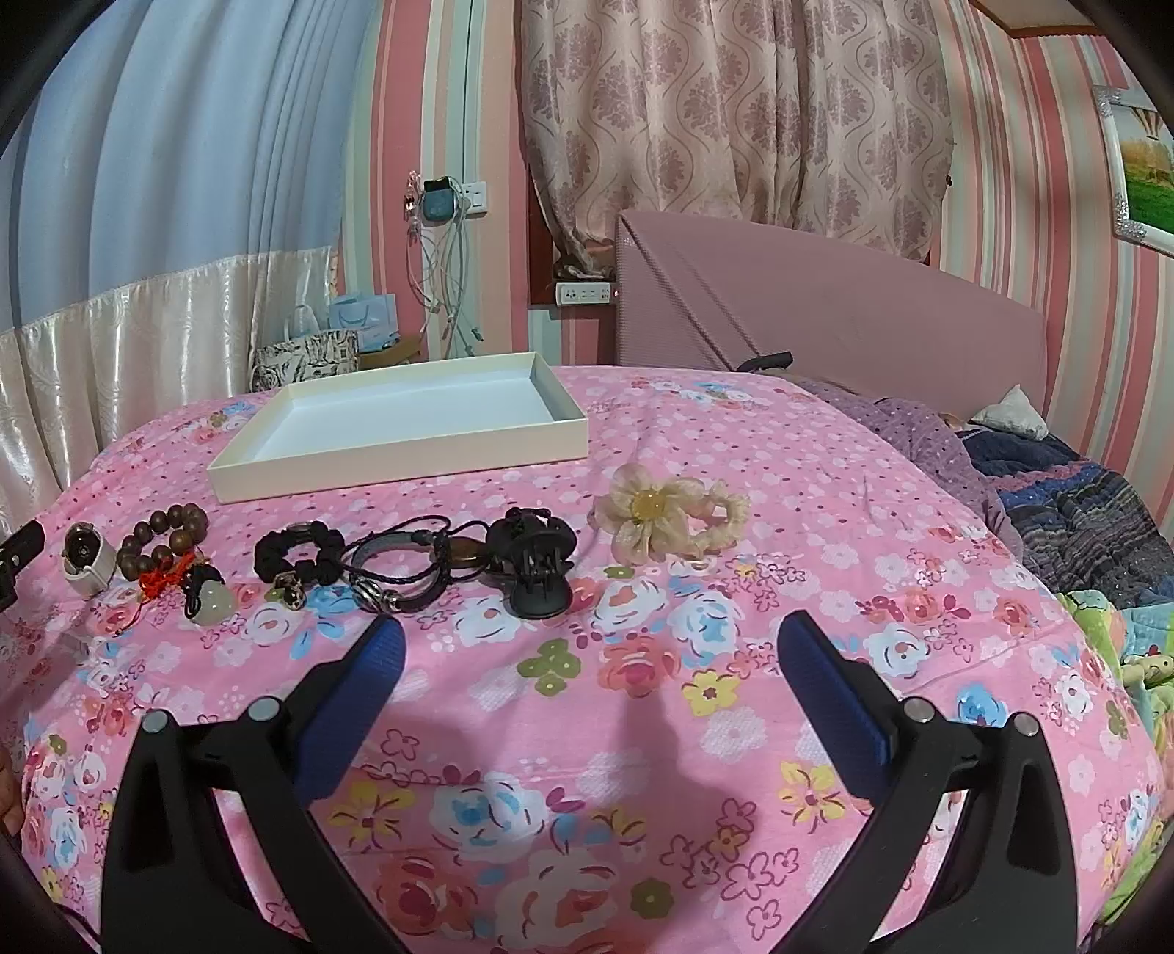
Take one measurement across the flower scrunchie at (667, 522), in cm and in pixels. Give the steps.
Real size ~ 5.0 cm
Edge pixels: (658, 561), (678, 477)
Apparent size = sqrt((678 - 658)**2 + (561 - 477)**2) = 86 px
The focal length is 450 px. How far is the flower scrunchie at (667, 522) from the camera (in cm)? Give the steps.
Depth = focal length * real size / apparent size = 450 * 5.0 / 86 = 26.2 cm
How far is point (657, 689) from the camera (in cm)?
17.2
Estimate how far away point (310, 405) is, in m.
0.477
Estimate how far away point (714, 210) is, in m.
1.030
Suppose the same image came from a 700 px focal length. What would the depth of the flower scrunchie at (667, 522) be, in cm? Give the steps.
Depth = focal length * real size / apparent size = 700 * 5.0 / 86 = 40.7 cm
